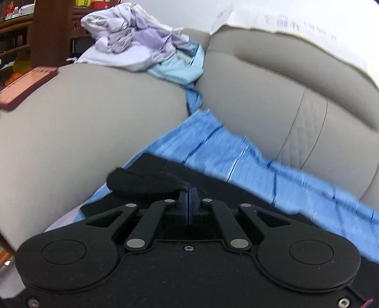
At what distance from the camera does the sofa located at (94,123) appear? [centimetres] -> roughly 28.6 centimetres
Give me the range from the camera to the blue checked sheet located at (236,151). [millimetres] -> roughly 447 millimetres
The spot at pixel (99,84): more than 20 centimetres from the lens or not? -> yes
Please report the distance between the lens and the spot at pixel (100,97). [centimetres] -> roughly 30.9 centimetres
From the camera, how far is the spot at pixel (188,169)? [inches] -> roughly 13.1 inches
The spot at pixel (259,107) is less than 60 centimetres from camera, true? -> yes
